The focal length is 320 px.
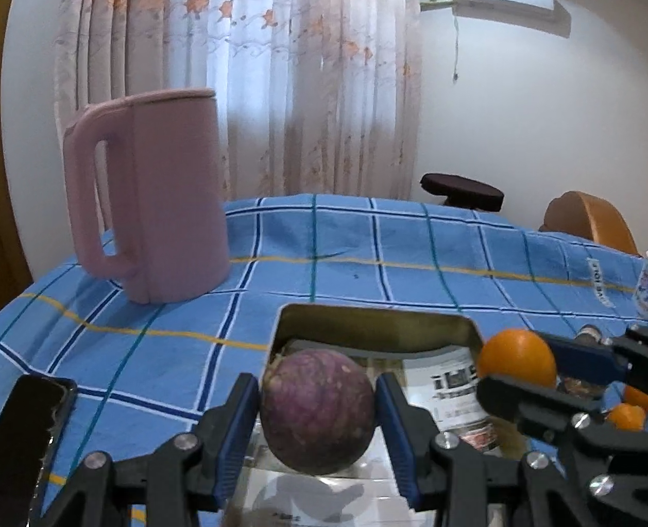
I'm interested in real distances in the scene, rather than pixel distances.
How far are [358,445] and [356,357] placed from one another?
0.143 meters

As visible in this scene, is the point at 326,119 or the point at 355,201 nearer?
the point at 355,201

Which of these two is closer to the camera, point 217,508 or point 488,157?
point 217,508

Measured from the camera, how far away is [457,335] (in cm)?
22.8

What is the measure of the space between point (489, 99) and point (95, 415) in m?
2.757

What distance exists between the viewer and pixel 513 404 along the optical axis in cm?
9.5

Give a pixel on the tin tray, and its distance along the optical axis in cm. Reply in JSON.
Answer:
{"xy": [377, 322], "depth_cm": 23.3}

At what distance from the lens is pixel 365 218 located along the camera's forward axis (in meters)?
0.411

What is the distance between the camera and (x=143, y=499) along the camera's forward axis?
0.054 m

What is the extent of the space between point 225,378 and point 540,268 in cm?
43.6

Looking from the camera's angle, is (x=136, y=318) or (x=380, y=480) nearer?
(x=380, y=480)

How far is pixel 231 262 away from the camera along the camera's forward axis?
1.252 ft

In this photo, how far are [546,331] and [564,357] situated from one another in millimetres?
221

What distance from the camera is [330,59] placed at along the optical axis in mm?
1291

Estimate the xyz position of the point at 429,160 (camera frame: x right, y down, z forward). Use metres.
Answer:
(0.872, -0.869, 2.423)

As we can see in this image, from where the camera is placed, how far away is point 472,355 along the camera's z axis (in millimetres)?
211

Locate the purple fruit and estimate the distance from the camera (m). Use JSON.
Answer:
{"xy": [318, 412], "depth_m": 0.094}

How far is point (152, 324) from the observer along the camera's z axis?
10.30 inches

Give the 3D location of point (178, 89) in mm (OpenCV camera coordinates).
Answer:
(-128, -161, 232)
